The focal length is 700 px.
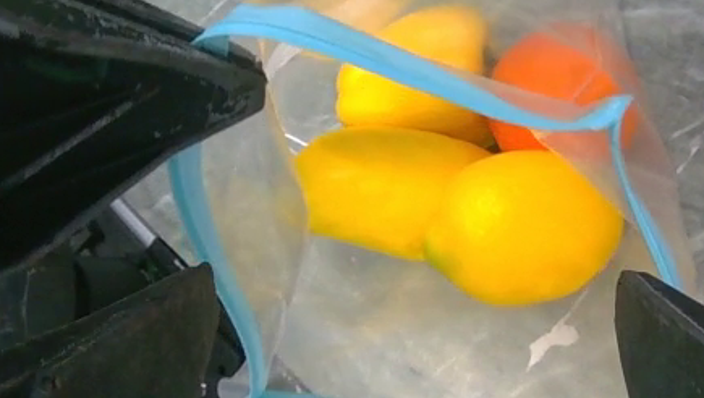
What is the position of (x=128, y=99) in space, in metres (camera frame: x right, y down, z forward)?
(-0.049, -0.022, 0.165)

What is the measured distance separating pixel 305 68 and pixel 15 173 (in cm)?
33.1

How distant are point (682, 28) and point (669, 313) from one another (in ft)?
1.000

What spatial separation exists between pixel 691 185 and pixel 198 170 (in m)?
0.263

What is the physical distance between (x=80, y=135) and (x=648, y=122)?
0.980ft

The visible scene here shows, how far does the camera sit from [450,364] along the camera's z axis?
0.401m

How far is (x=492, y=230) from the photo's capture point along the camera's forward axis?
0.283 m

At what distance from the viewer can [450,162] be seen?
328 mm

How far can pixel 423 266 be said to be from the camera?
0.417m

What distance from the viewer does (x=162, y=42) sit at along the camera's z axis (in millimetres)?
162

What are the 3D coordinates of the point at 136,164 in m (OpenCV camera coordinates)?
(-0.053, -0.009, 0.182)

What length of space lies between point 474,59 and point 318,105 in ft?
0.480

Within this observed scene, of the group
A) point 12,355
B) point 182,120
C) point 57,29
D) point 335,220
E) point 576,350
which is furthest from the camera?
point 576,350

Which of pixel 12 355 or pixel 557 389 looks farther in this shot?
pixel 557 389

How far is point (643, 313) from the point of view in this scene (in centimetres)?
12.1

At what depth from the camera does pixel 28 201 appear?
167 millimetres

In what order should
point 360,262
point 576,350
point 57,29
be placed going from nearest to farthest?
point 57,29 → point 576,350 → point 360,262

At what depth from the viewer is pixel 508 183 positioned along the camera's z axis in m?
0.287

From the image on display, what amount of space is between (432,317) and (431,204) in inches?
4.49

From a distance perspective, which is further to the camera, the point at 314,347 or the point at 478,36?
the point at 314,347

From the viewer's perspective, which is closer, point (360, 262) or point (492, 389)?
point (492, 389)

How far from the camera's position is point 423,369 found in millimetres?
409

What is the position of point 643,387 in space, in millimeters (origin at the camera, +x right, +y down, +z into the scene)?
(53, 34, 121)
